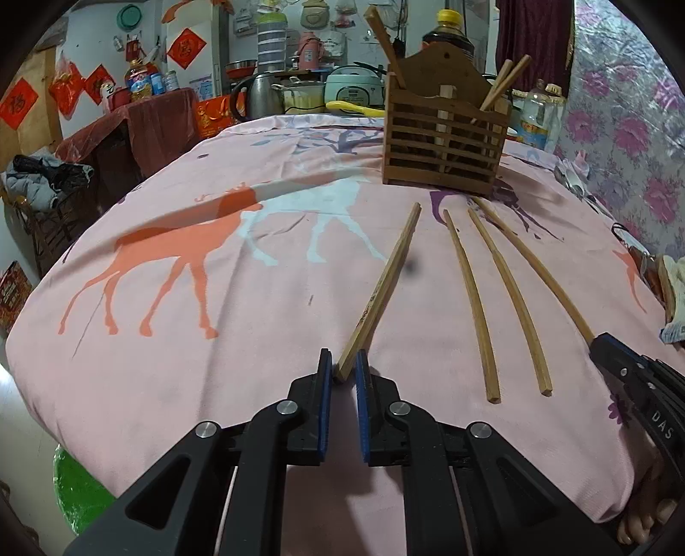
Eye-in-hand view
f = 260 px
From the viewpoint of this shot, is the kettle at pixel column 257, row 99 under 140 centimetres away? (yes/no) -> Yes.
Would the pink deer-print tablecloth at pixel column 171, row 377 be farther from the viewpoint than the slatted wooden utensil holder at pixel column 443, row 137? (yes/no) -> No.
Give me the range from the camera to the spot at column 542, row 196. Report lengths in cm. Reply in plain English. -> In this image, the depth of the spot at column 542, row 196 is roughly 32.0 centimetres.
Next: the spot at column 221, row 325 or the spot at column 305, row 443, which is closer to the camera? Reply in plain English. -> Comparing the spot at column 221, row 325 and the spot at column 305, row 443, the smaller distance from the camera belongs to the spot at column 305, row 443.
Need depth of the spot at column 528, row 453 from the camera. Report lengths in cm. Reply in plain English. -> From the viewpoint of this photo, the spot at column 528, row 453 is 9.0 centimetres away.
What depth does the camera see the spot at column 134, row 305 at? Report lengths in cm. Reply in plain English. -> The spot at column 134, row 305 lies at roughly 15.0 centimetres from the camera.
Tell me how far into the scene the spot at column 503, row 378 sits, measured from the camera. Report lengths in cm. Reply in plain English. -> The spot at column 503, row 378 appears at a camera distance of 12.3 centimetres.
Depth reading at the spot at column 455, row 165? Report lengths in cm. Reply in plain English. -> The image puts the spot at column 455, row 165 at a depth of 26.8 centimetres.
